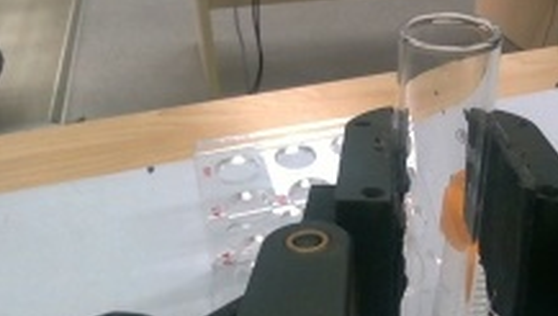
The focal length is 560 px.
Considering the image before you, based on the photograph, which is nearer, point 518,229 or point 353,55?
point 518,229

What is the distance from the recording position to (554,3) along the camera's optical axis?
1.655m

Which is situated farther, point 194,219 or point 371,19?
point 371,19

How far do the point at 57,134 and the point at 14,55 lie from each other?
191.9cm

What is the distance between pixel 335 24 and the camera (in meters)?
2.246

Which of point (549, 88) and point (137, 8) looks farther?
point (137, 8)

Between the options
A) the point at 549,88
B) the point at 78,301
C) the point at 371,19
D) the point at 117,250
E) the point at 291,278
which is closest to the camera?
the point at 291,278

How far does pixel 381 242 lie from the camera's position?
8.2 cm

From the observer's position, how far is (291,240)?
76mm

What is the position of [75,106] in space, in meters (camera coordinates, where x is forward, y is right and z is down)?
(1.827, -0.602, -0.158)

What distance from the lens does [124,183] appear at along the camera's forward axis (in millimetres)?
344

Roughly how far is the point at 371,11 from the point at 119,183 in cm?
216.2

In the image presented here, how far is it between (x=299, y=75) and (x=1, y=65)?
3.003ft

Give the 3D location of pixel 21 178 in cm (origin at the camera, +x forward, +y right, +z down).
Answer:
(38.6, -15.9, 1.3)

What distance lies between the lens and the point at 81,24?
93.81 inches

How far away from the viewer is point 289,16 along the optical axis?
232.6cm

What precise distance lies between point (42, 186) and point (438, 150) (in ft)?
1.002

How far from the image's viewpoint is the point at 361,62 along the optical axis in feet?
6.445

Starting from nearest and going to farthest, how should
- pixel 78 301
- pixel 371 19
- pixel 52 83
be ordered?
pixel 78 301 < pixel 52 83 < pixel 371 19

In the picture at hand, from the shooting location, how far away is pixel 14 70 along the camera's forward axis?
6.721ft

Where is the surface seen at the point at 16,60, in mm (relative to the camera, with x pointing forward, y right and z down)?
(2113, -890, -341)

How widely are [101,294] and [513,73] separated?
1.221ft

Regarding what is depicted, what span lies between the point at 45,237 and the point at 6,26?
233.4 cm
